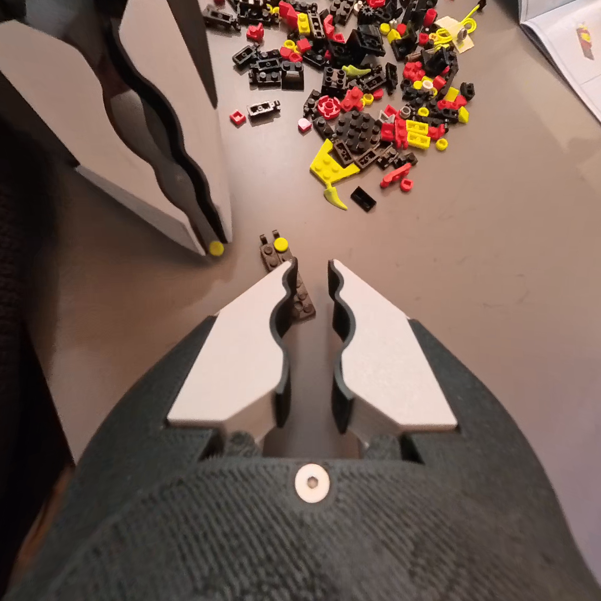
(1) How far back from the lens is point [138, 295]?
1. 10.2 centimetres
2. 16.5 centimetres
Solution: 2
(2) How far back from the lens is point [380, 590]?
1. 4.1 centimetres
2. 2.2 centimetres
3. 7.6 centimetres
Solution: 1
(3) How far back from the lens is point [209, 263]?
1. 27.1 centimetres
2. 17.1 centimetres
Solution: 2
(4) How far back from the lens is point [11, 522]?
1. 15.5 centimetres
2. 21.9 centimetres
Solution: 1
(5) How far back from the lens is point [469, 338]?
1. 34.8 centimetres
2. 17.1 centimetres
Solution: 2
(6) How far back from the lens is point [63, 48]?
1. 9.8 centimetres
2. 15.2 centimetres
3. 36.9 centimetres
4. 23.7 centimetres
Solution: 1
